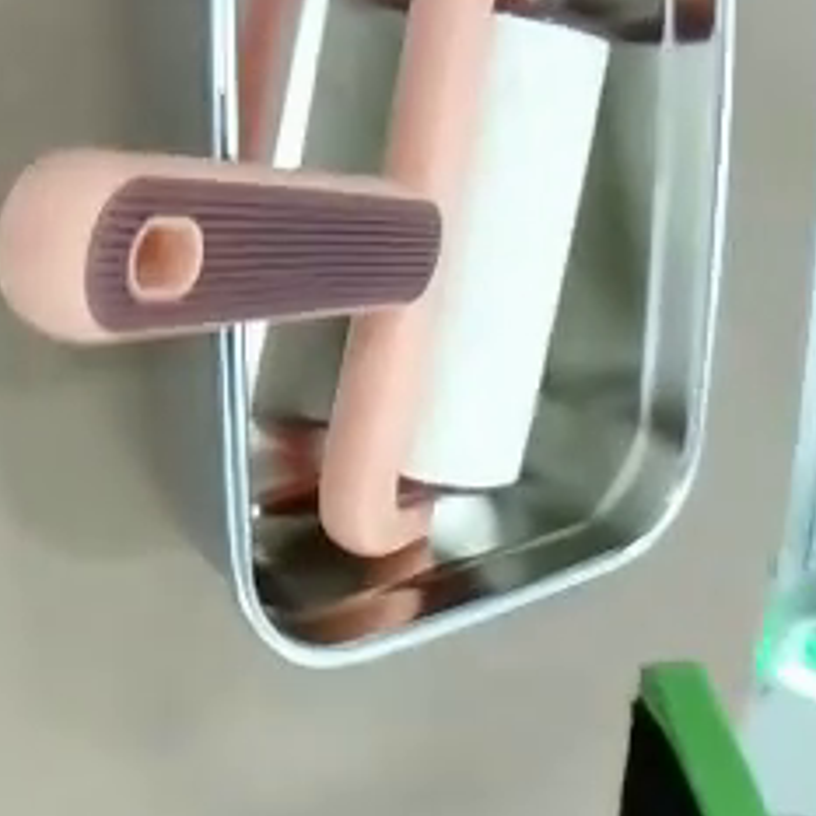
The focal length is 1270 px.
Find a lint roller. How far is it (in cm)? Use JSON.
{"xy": [113, 243], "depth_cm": 15.3}
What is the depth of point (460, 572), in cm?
27.7
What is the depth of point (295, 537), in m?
0.28
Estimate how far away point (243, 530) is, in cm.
22.8
